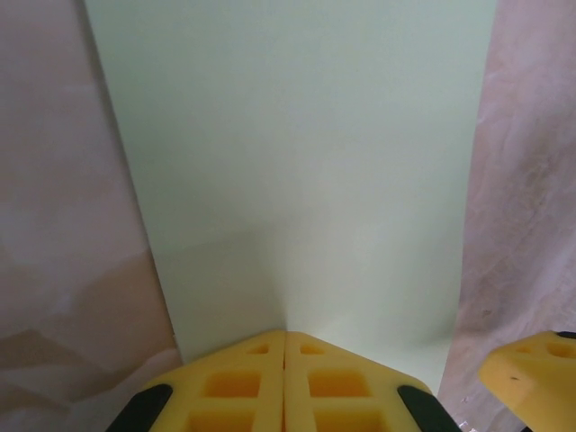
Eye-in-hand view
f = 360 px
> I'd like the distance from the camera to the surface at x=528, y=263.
About 175 mm.
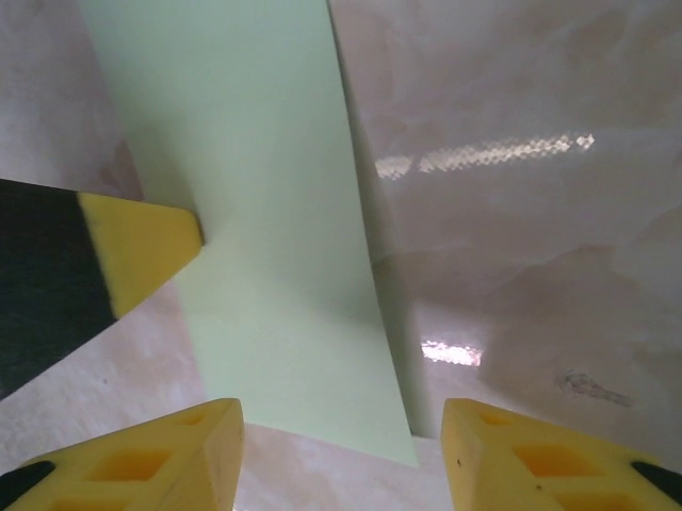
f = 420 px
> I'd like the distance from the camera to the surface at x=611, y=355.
About 84 mm.
